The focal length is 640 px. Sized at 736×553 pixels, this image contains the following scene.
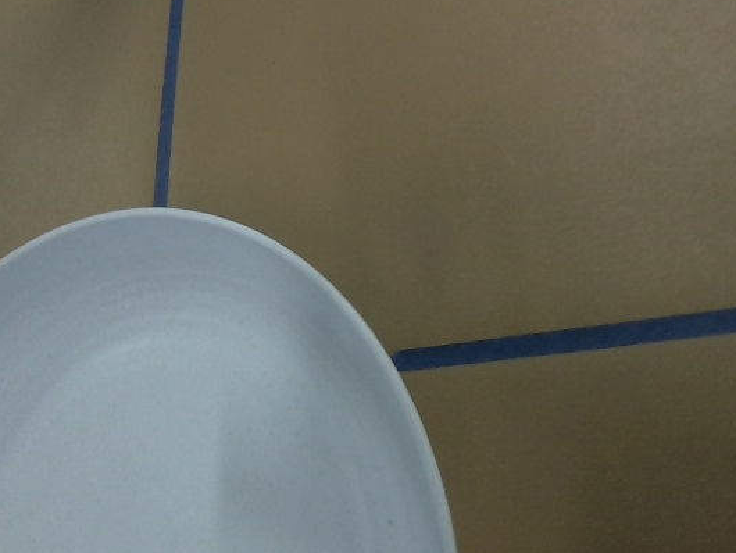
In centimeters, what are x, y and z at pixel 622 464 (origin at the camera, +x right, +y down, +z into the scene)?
(10.0, 7.4, 25.0)

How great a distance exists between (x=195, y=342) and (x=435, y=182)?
149mm

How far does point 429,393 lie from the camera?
28.7cm

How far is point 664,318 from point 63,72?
16.62 inches

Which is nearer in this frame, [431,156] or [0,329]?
[0,329]

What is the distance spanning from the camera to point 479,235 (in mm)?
301

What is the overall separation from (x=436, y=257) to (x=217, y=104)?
0.18 metres

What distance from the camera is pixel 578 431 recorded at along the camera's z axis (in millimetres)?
260

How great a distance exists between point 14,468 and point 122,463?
0.136 ft

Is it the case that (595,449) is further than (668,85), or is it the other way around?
(668,85)

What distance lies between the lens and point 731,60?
0.28 metres

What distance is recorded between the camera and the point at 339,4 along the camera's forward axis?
1.238ft

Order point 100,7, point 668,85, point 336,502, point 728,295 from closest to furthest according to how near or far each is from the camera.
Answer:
point 336,502, point 728,295, point 668,85, point 100,7

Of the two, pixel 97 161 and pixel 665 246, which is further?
pixel 97 161

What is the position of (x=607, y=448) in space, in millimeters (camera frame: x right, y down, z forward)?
(95, 68, 254)

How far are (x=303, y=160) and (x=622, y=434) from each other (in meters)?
0.21

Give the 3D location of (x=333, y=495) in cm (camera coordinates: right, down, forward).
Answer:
(-1.1, 7.1, 21.1)

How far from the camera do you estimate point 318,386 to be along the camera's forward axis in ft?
0.73

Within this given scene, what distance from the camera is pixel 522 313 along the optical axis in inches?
11.11

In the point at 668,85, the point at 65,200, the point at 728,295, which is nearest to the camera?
the point at 728,295

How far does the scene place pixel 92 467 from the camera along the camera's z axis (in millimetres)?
216

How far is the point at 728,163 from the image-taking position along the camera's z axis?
266 mm

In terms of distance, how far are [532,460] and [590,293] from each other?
74mm
